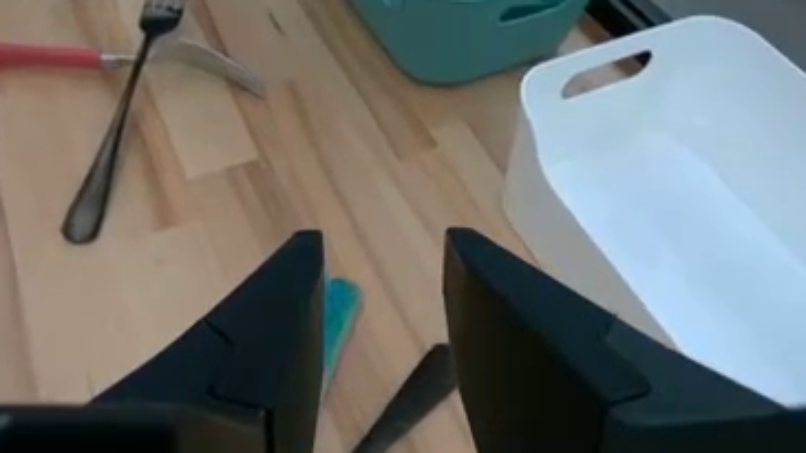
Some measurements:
Prompt: I need the distance from the fingertips to the dark handle at [87, 215]. Answer in inches. Number only.
Response: 11.3

Prompt: left or right of the jaws: the dark fork at [164, 5]
Response: left

Prompt: Report the depth value at the dark fork at [164, 5]. Answer in inches. Number only.
Response: 18.2

